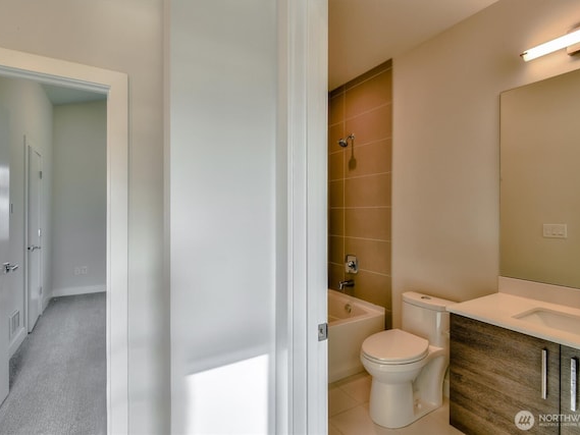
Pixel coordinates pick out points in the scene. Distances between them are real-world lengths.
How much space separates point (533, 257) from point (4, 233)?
350 cm

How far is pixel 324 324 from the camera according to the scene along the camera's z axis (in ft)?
3.32

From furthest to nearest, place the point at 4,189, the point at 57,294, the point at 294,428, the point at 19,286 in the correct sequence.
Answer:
the point at 57,294, the point at 19,286, the point at 4,189, the point at 294,428

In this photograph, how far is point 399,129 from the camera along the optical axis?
8.06 feet

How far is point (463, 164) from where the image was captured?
6.68 feet

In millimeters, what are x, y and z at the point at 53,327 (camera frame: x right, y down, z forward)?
(-2742, 1275, 3226)

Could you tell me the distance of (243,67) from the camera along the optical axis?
1.04 m

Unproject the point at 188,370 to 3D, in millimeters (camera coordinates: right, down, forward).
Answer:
(-349, 522, 964)

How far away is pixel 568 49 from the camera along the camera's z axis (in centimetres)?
157

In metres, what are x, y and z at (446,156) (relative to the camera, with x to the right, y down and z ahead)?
(1.15, -0.45, 2.13)

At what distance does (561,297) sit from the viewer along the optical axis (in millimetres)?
1595

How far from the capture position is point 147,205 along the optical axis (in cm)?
146

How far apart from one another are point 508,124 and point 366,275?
1.60 m

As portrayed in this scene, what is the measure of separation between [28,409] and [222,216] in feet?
7.17

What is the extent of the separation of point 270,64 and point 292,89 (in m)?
0.19

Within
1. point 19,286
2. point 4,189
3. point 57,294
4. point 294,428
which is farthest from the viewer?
point 57,294

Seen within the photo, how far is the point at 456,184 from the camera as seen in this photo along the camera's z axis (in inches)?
81.8

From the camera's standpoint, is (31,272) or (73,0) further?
(31,272)

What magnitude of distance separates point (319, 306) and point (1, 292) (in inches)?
92.0

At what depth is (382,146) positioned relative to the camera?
8.53ft

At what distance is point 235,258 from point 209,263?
9 cm

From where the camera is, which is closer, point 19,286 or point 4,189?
point 4,189

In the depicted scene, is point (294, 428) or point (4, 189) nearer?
point (294, 428)
